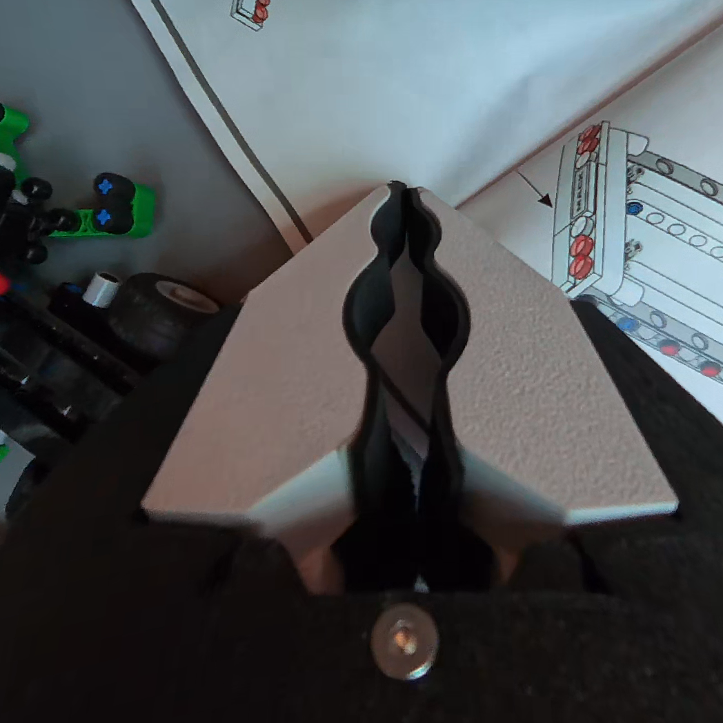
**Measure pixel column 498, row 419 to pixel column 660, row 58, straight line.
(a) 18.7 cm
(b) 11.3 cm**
b

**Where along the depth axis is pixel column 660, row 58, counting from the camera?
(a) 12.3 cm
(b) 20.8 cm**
a

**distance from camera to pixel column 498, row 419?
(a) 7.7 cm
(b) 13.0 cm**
a

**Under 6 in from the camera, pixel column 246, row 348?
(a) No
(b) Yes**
b

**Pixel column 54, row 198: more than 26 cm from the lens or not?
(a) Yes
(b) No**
b

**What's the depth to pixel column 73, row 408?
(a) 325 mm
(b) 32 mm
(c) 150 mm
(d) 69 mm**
c

